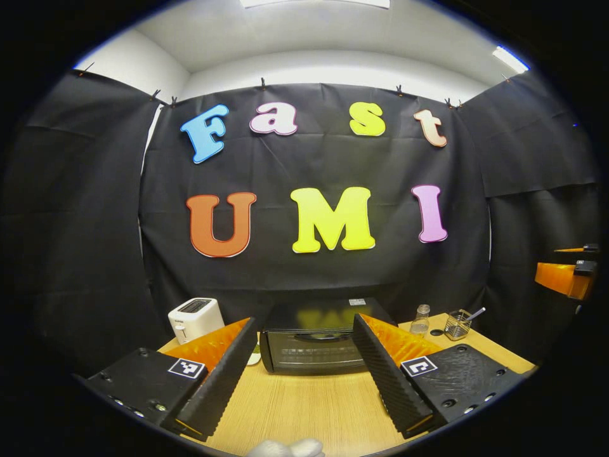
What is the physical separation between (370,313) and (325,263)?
34.0cm

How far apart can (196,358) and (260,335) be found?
38.3cm

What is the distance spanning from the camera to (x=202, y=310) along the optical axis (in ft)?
1.77

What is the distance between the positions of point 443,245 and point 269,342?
0.84 m

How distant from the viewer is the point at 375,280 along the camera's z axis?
764 mm

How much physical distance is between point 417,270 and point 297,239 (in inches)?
21.45

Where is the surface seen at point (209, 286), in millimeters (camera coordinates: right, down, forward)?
(-394, 269, 738)

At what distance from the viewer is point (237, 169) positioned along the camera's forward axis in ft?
2.58

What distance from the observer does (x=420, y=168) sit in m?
0.80

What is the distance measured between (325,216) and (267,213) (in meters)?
0.23

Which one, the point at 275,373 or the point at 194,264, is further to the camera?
the point at 194,264

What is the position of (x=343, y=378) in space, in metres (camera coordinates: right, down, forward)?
(0.101, 0.444, 0.383)

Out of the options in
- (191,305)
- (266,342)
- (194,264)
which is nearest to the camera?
(266,342)

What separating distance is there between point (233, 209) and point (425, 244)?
830 mm

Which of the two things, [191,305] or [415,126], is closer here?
[191,305]

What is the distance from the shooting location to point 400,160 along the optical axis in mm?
802

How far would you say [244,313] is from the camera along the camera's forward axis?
0.74 m

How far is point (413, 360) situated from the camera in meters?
0.06

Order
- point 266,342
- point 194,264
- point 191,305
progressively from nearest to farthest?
point 266,342, point 191,305, point 194,264

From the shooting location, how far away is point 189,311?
1.691ft

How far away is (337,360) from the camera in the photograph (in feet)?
1.32

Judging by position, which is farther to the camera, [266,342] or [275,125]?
[275,125]

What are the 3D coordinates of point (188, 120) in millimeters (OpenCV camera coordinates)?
(-596, -629, 772)
